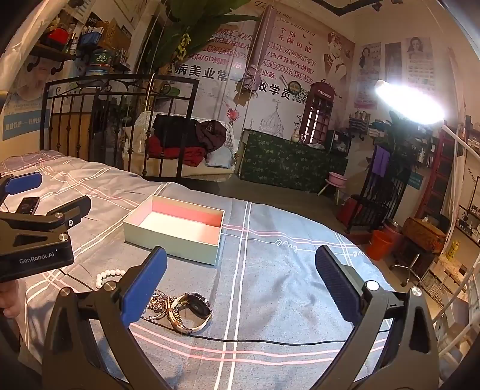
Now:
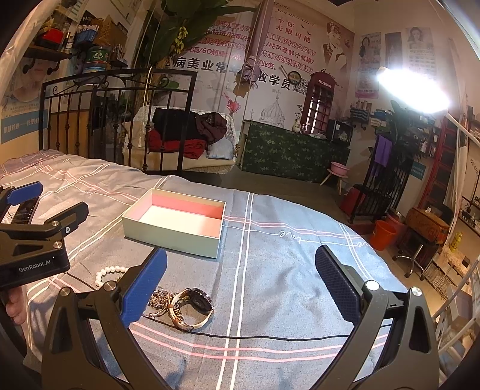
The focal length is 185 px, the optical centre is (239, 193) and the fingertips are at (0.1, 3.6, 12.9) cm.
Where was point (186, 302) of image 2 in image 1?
[185, 307]
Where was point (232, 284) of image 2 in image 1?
[230, 290]
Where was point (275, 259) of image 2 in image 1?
[272, 267]
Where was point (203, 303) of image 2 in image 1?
[201, 307]
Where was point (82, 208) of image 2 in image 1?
[85, 202]
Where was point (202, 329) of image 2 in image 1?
[201, 332]
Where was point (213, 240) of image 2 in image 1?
[211, 247]
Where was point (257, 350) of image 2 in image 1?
[254, 353]
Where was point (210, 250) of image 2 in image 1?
[208, 256]
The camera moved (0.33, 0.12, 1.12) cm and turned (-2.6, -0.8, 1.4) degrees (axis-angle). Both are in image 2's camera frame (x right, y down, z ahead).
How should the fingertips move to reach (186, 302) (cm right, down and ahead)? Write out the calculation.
In image 1: (185, 307)
Lens distortion: too large to triangulate
Depth by eye ≈ 22.9 cm
Right of the camera ≈ -7.8 cm
Down from the camera ≈ 16.0 cm
From the fingertips = (right, down, depth) − fingertips = (-7.8, 16.0, 22.9) − (0.1, 3.6, 12.9) = (-7.9, 12.4, 10.0) cm
Between the fingers? no
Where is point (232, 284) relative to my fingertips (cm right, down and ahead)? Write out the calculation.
In image 1: (230, 290)
Lens distortion: too large to triangulate
Depth by eye ≈ 28.4 cm
Right of the camera ≈ -1.2 cm
Down from the camera ≈ 15.3 cm
From the fingertips = (right, down, depth) − fingertips = (-1.2, 15.3, 28.4) − (0.1, 3.6, 12.9) = (-1.3, 11.7, 15.5) cm
Between the fingers? no
